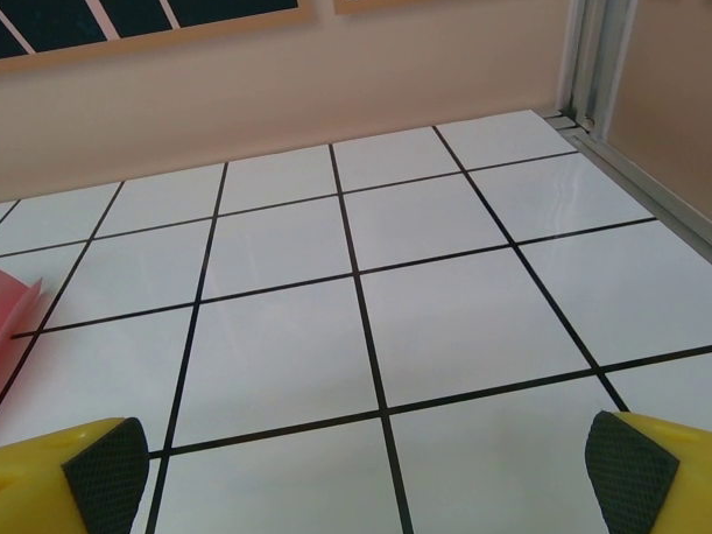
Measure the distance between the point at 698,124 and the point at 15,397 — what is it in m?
0.471

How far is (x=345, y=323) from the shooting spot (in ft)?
0.839

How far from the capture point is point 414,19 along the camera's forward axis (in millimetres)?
417

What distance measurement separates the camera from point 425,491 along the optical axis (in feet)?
0.589

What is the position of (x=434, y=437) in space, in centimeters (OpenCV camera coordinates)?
(3.4, 7.3, 19.6)

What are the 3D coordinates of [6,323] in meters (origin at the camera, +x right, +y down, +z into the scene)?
(-0.211, 0.034, 0.275)

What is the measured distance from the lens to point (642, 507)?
0.076m

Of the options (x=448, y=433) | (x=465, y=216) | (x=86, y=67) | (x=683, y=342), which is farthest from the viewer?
(x=86, y=67)

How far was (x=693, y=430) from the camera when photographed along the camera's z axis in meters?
0.078

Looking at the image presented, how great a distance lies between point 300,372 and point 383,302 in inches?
2.52

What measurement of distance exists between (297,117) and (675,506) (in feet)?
1.434

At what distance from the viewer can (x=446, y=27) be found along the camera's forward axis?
423 mm

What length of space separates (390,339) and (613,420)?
0.161m

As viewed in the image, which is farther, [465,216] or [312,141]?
[312,141]

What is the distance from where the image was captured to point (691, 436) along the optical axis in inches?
2.97

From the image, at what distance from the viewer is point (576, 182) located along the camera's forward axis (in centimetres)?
33.8

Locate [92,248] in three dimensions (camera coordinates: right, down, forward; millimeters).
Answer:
(-202, -14, 351)

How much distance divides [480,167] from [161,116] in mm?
301

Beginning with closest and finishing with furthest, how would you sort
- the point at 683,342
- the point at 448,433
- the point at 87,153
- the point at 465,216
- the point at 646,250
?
the point at 448,433, the point at 683,342, the point at 646,250, the point at 465,216, the point at 87,153

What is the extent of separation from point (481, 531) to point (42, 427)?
212 millimetres

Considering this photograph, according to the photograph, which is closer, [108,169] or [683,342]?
[683,342]

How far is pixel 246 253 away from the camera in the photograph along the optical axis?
320 millimetres

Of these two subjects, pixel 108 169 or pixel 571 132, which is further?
pixel 108 169
